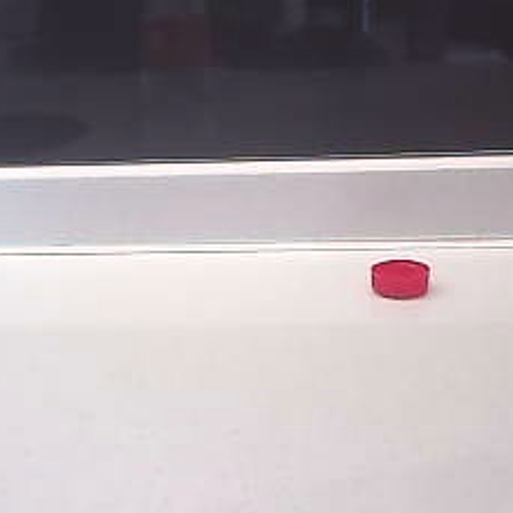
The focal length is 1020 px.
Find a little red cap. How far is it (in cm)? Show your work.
Pixel: (399, 281)
Opposite edges: (372, 280), (428, 280)
Size in pixels = 428 - 372 = 56 px
Actual size: about 3.2 cm
Distance from the camera = focal length * actual size / size in pixels = 1020 * 3.2 / 56 = 58.3 cm
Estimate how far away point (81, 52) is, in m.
0.65
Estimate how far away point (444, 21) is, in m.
0.64
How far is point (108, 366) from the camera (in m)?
0.51
